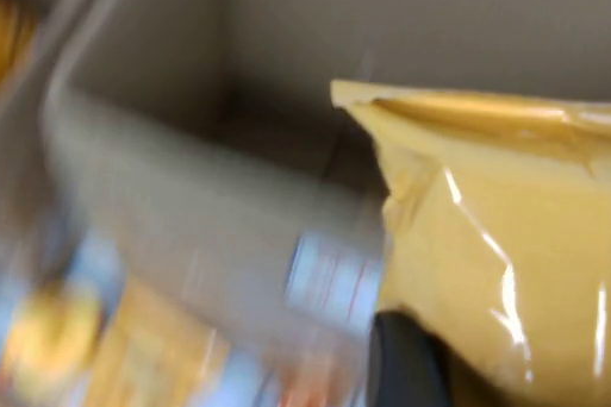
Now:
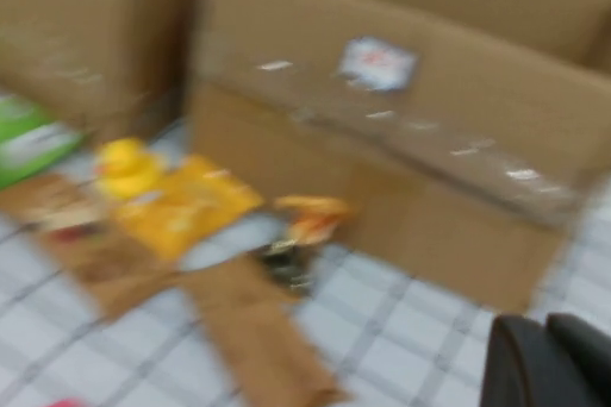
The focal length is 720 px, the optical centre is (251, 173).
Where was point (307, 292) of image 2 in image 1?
out of view
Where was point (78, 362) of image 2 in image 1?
out of view
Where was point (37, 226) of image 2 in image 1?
out of view
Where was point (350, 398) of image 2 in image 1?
out of view
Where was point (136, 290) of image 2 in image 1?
out of view
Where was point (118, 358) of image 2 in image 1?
out of view
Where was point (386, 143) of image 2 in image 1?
hidden
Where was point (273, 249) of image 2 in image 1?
out of view
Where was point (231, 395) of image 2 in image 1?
out of view
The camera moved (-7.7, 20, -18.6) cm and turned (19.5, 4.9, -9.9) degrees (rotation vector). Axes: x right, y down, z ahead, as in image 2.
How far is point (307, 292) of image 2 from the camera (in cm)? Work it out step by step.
Match in image 1: out of view, so can't triangulate
Estimated depth ≈ 47.6 cm
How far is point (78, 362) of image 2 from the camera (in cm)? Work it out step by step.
Match in image 1: out of view, so can't triangulate
Estimated depth ≈ 41.6 cm
